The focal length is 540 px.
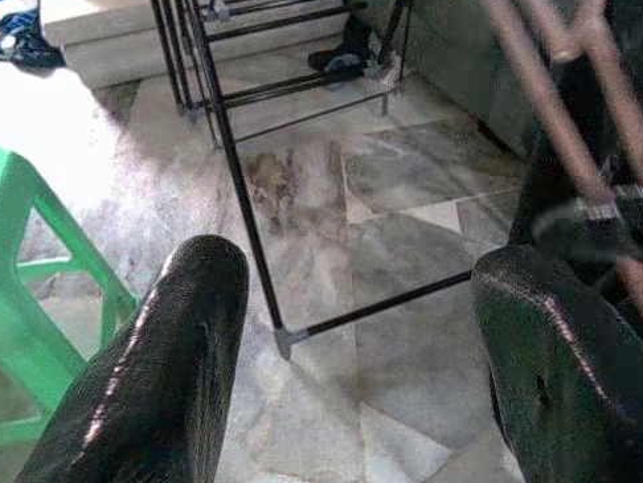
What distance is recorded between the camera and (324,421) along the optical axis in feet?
2.81

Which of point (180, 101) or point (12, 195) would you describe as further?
point (180, 101)

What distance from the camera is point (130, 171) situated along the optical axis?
1.32 m

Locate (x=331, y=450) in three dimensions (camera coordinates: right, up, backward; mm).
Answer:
(16, -320, -825)

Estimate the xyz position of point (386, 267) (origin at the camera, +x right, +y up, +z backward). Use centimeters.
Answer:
(12.9, -5.2, -105.7)

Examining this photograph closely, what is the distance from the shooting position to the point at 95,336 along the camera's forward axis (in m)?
0.98

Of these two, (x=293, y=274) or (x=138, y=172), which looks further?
(x=138, y=172)

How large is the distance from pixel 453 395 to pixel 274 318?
0.32 m

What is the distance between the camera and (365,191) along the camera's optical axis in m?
1.21

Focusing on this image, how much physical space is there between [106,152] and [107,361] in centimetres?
143.6

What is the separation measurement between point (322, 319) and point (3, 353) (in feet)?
1.68

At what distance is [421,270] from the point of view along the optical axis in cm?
105.3

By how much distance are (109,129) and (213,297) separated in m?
1.51

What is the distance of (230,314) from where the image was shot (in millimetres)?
85

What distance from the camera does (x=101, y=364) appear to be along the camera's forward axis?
0.209ft

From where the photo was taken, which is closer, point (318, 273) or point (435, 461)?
point (435, 461)

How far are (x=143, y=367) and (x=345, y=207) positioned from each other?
3.684ft

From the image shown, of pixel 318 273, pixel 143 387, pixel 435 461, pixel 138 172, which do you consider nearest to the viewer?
pixel 143 387

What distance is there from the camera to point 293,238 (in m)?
1.12

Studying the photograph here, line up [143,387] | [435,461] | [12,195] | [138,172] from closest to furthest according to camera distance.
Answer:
[143,387] < [12,195] < [435,461] < [138,172]

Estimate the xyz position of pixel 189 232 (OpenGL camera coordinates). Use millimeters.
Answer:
(-284, 20, -1170)

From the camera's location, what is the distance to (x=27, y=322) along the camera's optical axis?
63.9cm

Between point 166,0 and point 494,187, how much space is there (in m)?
0.81
